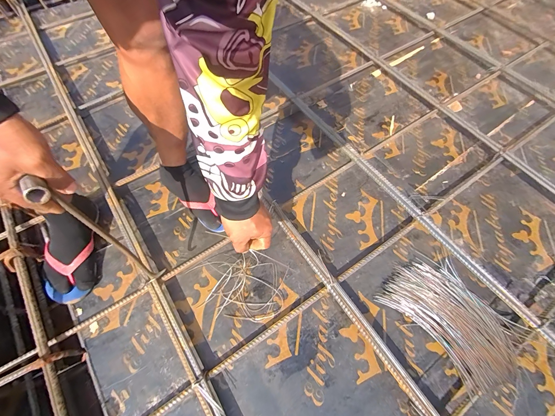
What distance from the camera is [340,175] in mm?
739

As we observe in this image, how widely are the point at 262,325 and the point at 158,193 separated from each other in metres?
0.42

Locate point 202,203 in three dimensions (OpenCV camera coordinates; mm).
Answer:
(-177, -11, 639)

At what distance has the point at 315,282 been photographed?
0.60 m

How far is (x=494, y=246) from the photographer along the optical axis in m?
0.65

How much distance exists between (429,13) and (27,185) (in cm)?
143.1

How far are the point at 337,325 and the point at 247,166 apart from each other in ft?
1.31

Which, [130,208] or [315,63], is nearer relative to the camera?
[130,208]

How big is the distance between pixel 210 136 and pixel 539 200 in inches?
34.32

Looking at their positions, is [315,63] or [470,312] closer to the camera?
[470,312]

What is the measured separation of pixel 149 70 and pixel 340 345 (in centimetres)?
60.1

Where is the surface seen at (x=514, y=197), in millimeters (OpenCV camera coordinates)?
(643, -28, 728)

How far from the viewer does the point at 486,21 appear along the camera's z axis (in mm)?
1122

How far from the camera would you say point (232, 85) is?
0.865ft

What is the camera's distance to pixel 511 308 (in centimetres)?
55.0

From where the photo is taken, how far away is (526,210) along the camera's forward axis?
0.70 m

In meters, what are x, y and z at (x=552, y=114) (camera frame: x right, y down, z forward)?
(0.865, -0.294, 0.845)

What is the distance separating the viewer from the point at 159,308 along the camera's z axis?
53.2 centimetres

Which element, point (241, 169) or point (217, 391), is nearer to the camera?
point (241, 169)

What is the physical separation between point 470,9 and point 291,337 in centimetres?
150.1

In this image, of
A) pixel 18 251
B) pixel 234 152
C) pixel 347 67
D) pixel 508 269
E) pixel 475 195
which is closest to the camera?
pixel 234 152

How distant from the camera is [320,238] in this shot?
653 mm

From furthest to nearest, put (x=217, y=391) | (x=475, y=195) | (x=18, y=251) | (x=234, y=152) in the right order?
1. (x=475, y=195)
2. (x=18, y=251)
3. (x=217, y=391)
4. (x=234, y=152)
